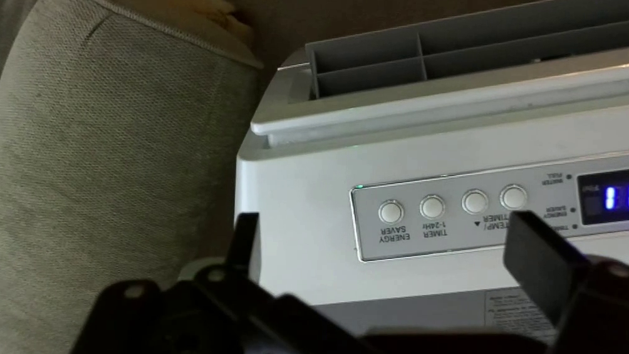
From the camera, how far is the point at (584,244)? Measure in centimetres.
about 28.4 cm
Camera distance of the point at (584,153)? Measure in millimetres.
about 280 mm
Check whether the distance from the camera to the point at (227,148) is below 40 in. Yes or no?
yes
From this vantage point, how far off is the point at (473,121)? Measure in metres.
about 0.290 m
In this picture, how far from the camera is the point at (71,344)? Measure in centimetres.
about 50.6 cm
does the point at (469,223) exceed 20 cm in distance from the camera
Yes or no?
yes
